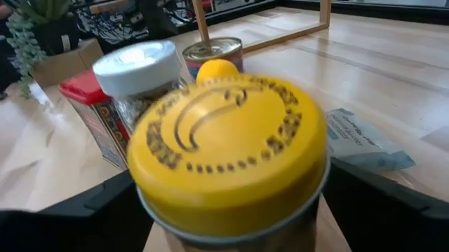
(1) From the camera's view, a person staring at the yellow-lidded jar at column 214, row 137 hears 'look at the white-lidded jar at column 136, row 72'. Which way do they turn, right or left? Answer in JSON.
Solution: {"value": "left"}
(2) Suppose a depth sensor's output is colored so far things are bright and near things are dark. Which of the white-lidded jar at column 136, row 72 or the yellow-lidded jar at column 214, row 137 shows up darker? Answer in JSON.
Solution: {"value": "the yellow-lidded jar"}
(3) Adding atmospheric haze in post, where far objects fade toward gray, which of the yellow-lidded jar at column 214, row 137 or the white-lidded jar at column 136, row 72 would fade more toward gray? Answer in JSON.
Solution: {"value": "the white-lidded jar"}
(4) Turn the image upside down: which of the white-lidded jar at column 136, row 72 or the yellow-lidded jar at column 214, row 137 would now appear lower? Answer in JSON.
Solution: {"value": "the white-lidded jar"}
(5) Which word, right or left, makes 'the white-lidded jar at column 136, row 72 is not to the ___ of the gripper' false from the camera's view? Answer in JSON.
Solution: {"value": "left"}
